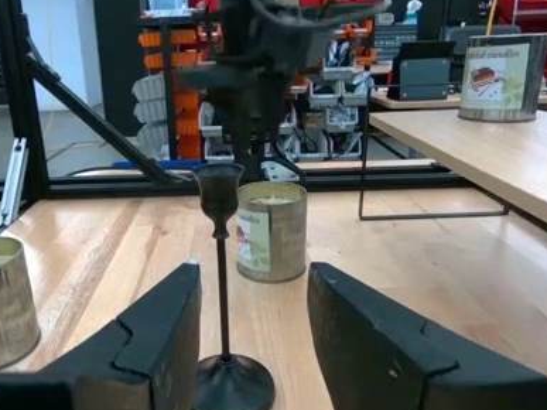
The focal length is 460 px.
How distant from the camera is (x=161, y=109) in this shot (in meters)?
2.804

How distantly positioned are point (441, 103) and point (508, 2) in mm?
2245

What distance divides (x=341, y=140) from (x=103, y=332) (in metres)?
2.434

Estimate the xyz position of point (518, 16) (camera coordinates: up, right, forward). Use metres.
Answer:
(1.451, 1.853, 3.775)

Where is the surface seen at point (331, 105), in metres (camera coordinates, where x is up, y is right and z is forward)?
(0.497, 0.278, 2.336)

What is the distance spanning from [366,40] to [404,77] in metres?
0.257

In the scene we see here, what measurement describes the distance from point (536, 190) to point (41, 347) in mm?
389

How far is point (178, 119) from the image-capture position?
276.3 centimetres

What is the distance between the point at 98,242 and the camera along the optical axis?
0.576 m

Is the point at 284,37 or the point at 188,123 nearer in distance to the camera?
the point at 284,37

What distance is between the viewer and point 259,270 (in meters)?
0.481

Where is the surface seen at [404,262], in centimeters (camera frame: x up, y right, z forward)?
(-6.4, 14.4, 53.6)

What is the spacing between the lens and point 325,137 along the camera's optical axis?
2429 millimetres

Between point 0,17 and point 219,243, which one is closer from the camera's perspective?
point 219,243

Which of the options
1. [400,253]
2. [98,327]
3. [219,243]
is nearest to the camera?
[219,243]

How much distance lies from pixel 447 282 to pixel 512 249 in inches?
5.06

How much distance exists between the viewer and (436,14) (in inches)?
177.44

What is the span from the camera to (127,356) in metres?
0.060

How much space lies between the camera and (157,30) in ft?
8.716

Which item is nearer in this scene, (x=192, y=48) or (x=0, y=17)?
(x=0, y=17)

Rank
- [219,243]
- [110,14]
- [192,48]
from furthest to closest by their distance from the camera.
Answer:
[110,14] > [192,48] > [219,243]

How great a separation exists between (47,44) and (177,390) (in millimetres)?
5326

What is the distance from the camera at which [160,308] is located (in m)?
0.077
